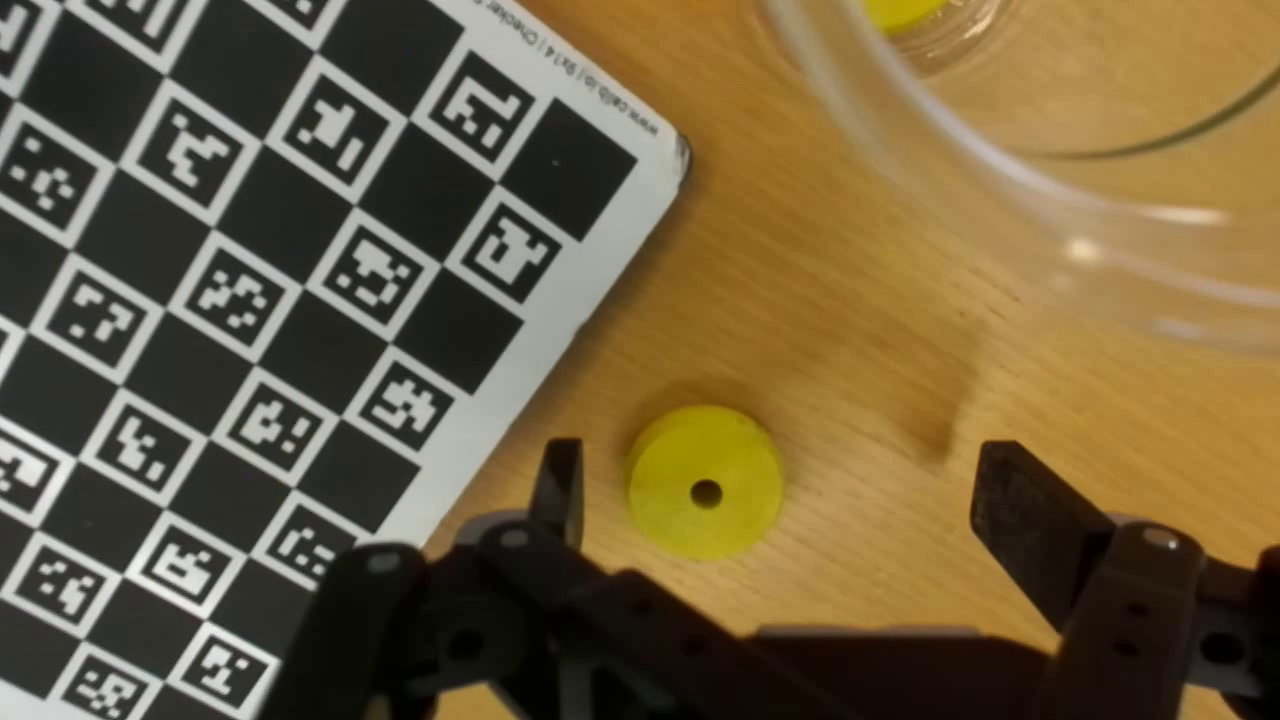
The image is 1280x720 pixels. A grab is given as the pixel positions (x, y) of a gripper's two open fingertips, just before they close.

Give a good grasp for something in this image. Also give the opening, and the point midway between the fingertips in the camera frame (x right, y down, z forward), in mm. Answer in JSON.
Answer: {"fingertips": [[582, 497], [826, 457]], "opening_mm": 58, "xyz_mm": [14, 26, 172]}

